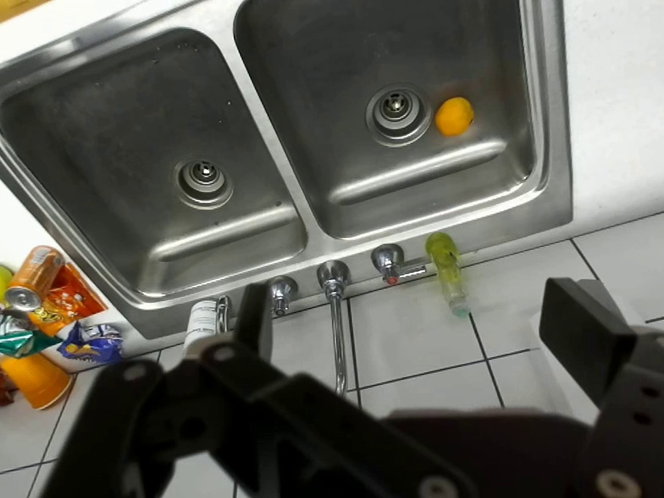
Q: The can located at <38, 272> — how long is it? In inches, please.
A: From one end to the other, the can located at <38, 272> is roughly 4.7 inches.
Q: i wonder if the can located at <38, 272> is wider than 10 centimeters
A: No
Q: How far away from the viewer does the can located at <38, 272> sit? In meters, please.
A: The distance from the camera to the can located at <38, 272> is 0.853 meters.
